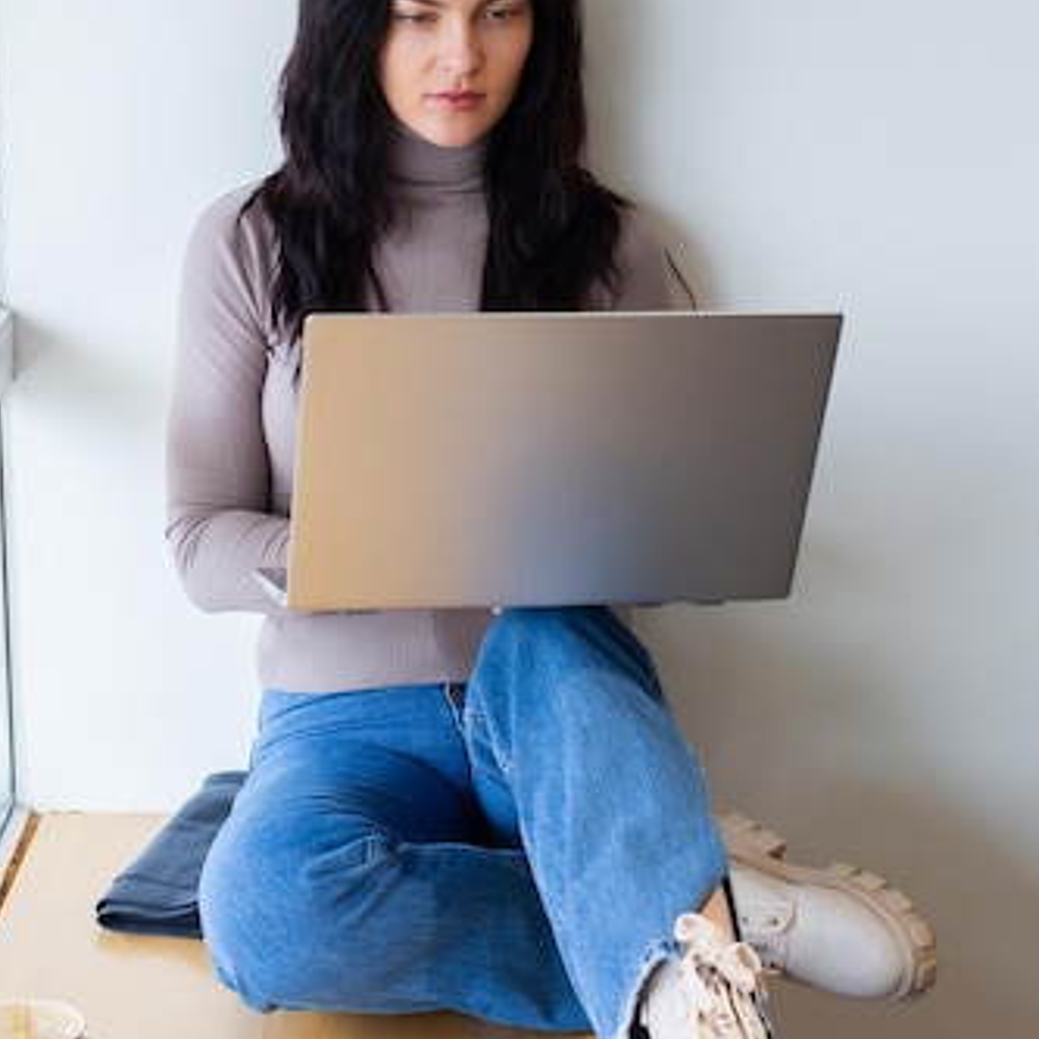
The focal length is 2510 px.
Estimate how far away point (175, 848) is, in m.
2.20
